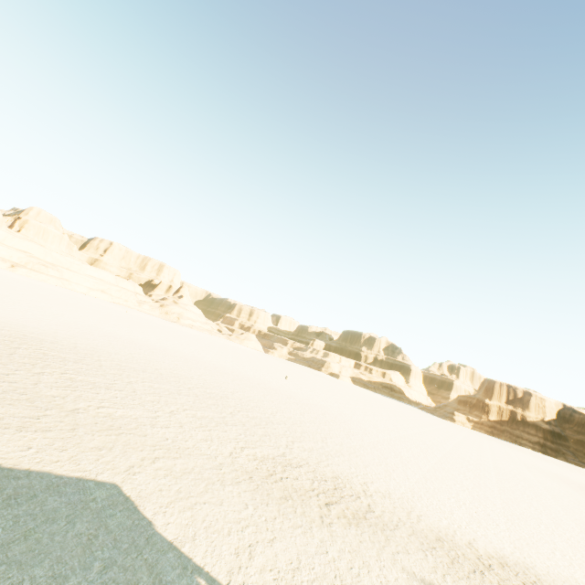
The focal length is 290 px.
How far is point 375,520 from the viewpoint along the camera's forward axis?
9.01m

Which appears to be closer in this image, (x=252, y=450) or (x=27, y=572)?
(x=27, y=572)

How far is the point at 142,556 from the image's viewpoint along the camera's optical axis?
490 centimetres

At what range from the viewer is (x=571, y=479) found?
139 feet

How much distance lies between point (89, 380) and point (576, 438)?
106 m

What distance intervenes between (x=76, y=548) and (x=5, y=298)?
105 ft

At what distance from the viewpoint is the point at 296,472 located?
10.6 metres

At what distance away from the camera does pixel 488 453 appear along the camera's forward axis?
37.8 metres

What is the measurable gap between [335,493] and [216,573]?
595 centimetres

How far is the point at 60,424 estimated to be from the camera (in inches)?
322

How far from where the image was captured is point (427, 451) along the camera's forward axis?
24219 mm

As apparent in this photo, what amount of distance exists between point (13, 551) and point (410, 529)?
9975 mm

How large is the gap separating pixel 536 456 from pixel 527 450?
206 inches

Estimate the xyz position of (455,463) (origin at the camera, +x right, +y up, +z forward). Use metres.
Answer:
(12.80, -13.45, 22.95)

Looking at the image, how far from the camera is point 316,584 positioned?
5617mm

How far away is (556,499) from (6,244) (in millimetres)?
100306

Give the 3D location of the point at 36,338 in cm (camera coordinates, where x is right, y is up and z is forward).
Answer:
(-1444, -260, 1647)

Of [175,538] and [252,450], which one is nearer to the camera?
[175,538]

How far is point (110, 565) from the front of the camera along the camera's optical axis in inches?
179

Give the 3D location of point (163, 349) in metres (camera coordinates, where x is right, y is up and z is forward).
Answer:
(-12.96, -5.73, 29.31)

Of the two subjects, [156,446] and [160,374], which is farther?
[160,374]

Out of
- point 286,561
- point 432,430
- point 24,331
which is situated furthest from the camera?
point 432,430

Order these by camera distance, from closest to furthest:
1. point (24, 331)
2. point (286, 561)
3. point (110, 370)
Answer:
point (286, 561), point (110, 370), point (24, 331)
